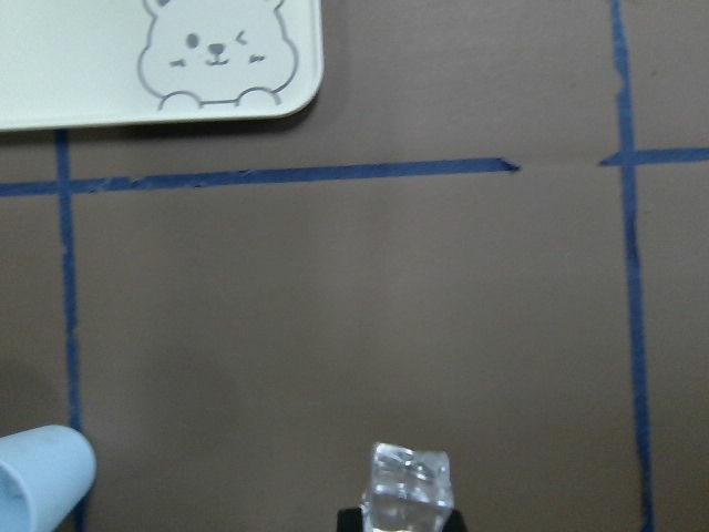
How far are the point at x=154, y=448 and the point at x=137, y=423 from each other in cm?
About 2.1 cm
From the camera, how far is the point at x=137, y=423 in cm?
About 36.5 cm
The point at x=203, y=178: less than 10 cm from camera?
Nope
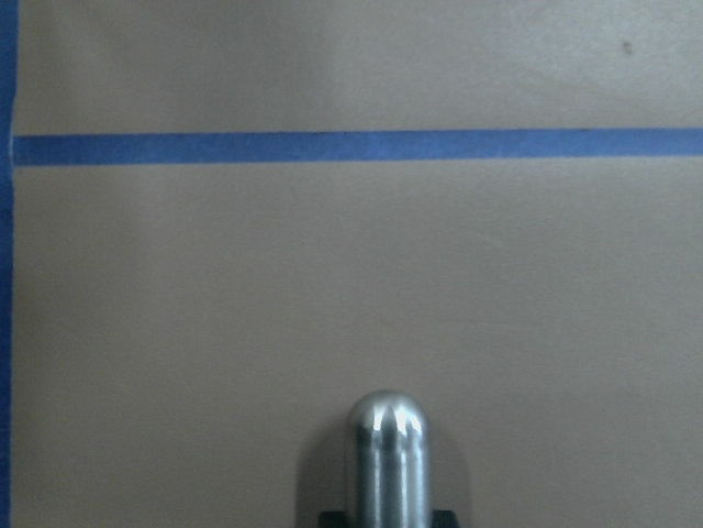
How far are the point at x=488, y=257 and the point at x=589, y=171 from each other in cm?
About 4.6 cm
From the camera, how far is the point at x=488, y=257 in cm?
About 16.8 cm
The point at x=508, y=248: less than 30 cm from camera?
Yep
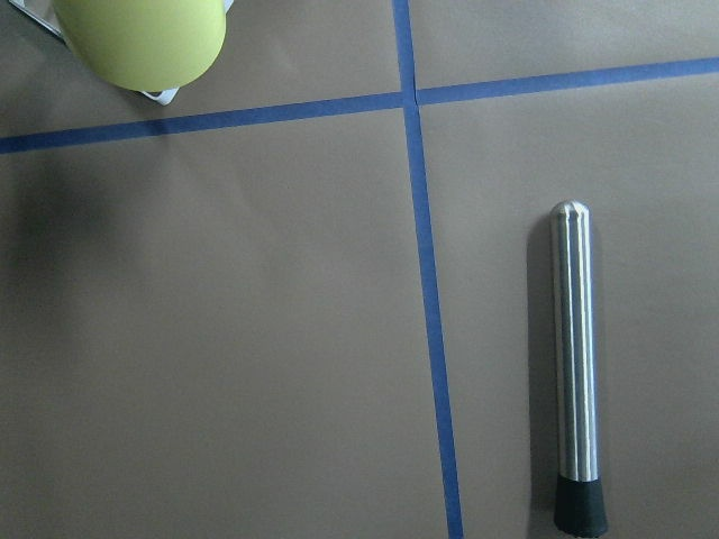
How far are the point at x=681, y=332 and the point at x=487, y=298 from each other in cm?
About 13.1 cm
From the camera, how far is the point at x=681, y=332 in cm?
About 34.3 cm
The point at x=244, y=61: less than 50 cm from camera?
Yep
